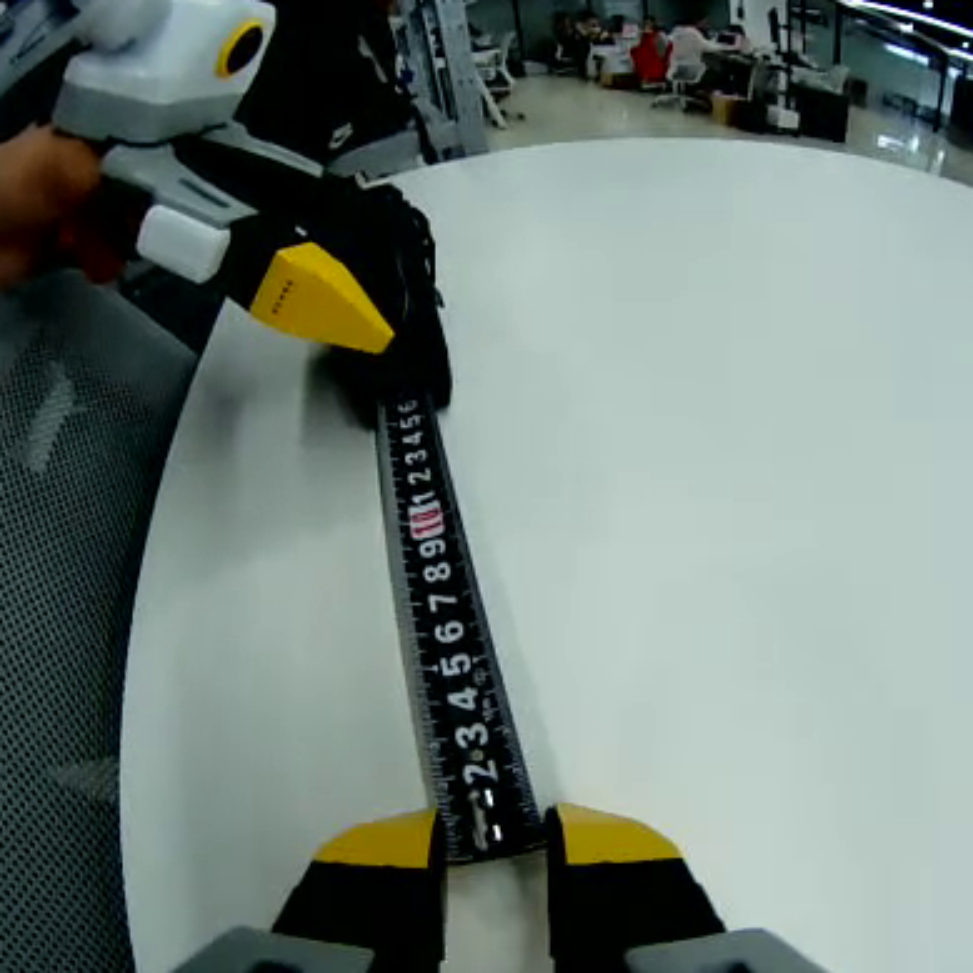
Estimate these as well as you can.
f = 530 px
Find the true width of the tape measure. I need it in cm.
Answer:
2.5 centimetres
